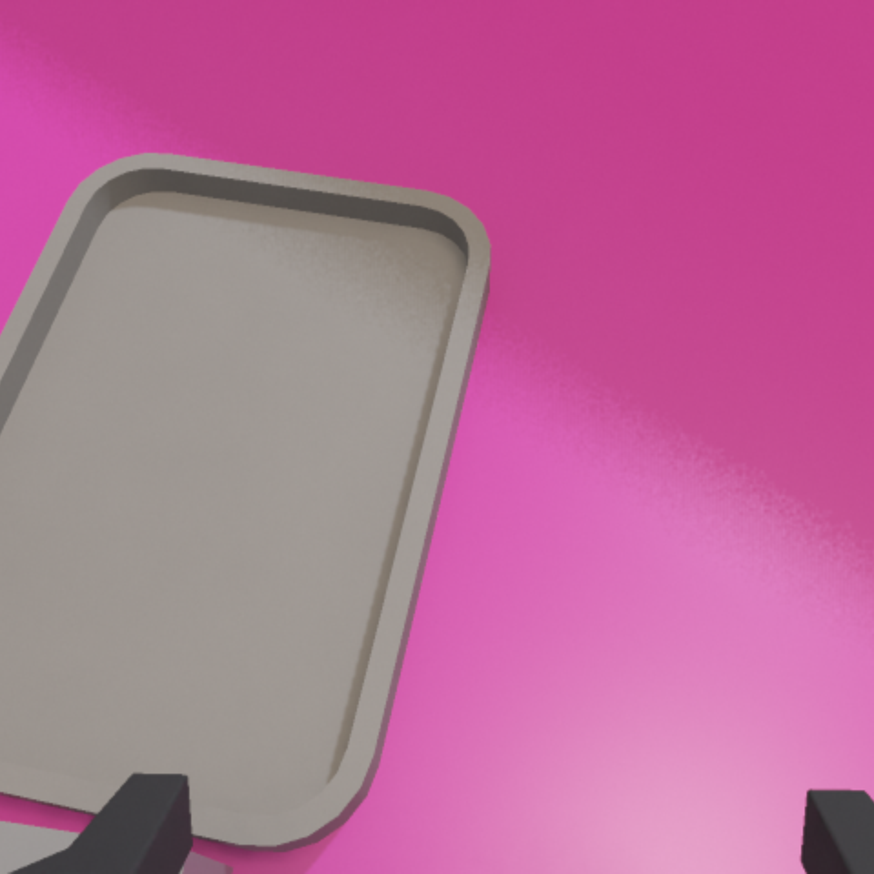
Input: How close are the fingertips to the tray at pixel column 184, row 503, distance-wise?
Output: approx 0.184 m
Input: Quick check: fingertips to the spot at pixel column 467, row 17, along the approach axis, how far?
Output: Estimated 0.300 m.
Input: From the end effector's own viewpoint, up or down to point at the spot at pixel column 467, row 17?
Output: Needs to go up.
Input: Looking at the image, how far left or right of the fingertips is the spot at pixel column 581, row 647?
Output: 0.023 m to the right, approximately.
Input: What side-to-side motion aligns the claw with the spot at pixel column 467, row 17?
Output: Best guess: 0.014 m to the left.
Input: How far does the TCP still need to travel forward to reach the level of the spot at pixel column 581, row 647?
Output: 0.136 m or so.
